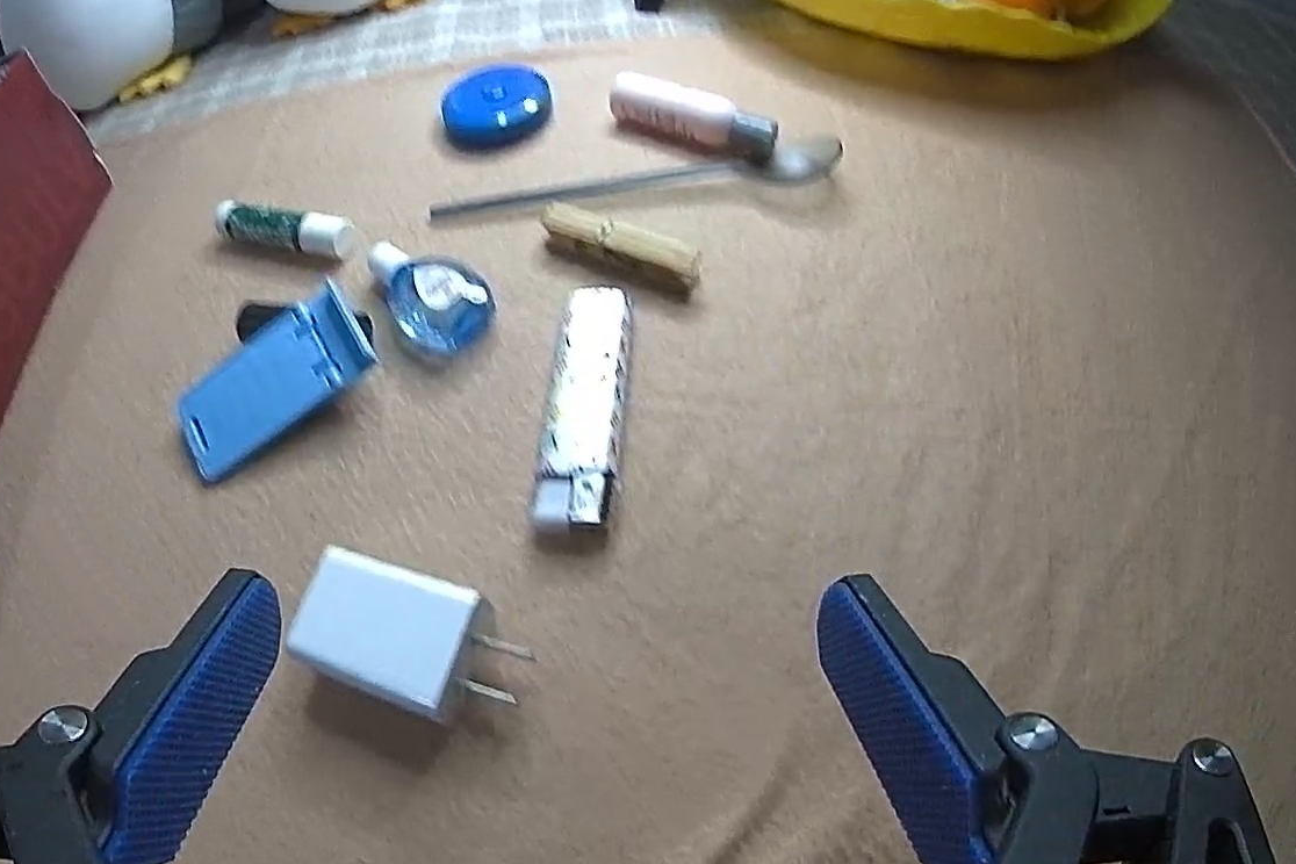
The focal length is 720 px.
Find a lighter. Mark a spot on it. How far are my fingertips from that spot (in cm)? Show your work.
Where the fingertips would meet: at (552, 577), depth ≈ 12.9 cm
Lighter: at (577, 461), depth ≈ 20.3 cm
Ahead = object depth - fingertip depth = 20.3 - 12.9 = 7.4 cm
Right of the fingertips ≈ 0.8 cm
Down from the fingertips ≈ -1.3 cm
Distance = √(ahead² + right² + down²) = √(7.4² + 0.8² + (-1.3)²) = 7.6 cm
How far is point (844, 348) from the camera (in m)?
0.221
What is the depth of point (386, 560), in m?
0.205
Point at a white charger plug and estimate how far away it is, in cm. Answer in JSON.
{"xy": [397, 634], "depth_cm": 16.9}
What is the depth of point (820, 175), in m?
0.250
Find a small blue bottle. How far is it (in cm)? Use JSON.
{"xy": [441, 309], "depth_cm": 23.2}
